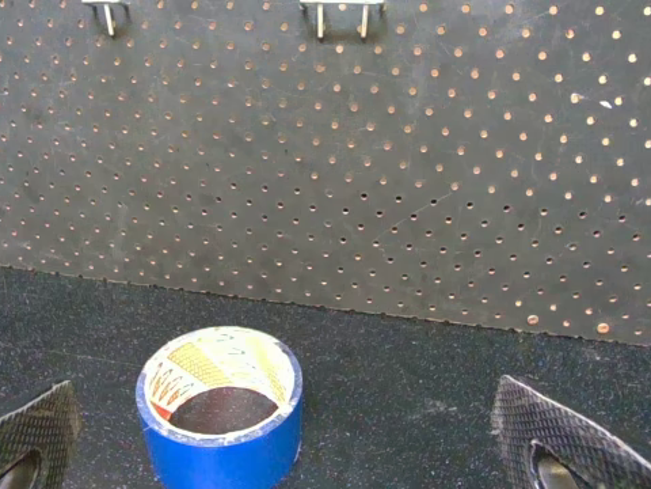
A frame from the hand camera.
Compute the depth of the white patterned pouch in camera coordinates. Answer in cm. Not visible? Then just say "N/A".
N/A
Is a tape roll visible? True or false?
true
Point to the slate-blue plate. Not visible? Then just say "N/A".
N/A
